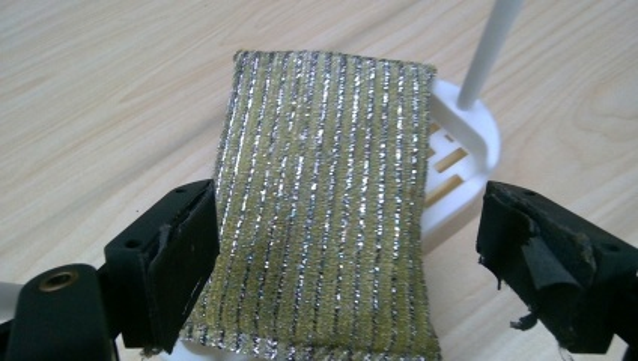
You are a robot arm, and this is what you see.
Input: When you look at this picture and think about how far things are from the camera, which would you say is nearer, the white slotted holder at x=464, y=161 or pixel x=361, y=328?
Output: pixel x=361, y=328
Input: Quick one: how much further out is pixel x=598, y=100 than pixel x=417, y=310, in meters?
Output: ~0.057 m
Input: Depth estimate for pixel x=221, y=97, please. [meters]
Output: ~0.196 m
